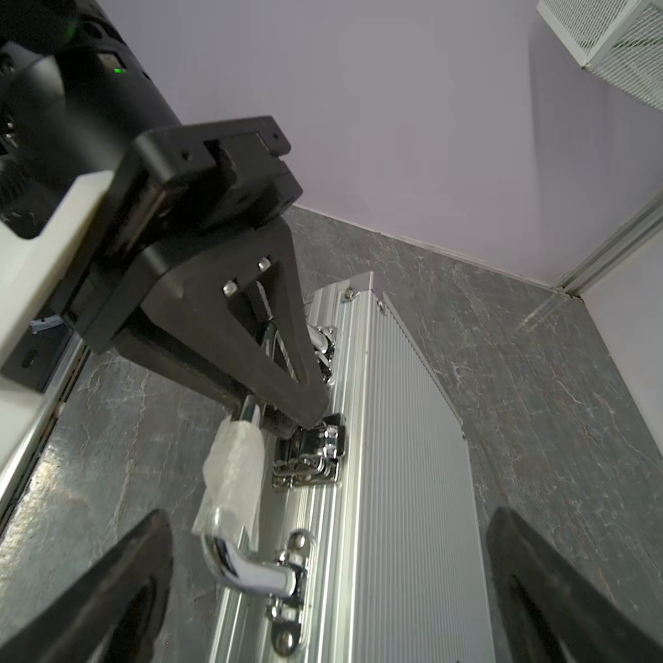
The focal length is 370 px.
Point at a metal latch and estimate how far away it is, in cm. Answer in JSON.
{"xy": [308, 457], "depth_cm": 15.6}
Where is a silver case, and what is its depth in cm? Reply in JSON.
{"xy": [396, 583], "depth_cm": 15.1}
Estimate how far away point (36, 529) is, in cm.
24.6
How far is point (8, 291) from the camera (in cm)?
8.7
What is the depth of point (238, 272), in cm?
13.5
